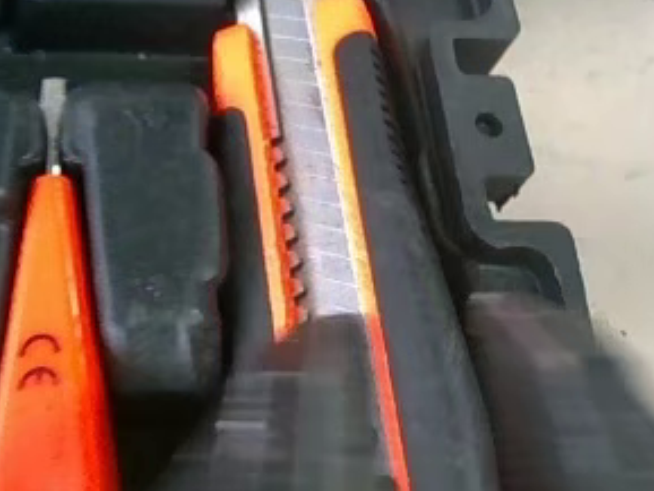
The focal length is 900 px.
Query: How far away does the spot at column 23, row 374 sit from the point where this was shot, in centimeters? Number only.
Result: 11.7
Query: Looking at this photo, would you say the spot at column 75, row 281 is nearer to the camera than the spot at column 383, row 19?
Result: Yes.
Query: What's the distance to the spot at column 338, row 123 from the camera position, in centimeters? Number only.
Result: 14.1
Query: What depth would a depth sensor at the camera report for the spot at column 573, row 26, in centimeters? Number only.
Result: 18.5
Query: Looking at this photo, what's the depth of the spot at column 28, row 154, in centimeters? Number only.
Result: 13.3
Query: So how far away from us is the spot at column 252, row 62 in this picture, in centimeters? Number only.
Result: 14.8
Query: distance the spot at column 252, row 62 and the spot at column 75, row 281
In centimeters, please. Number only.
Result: 4.8
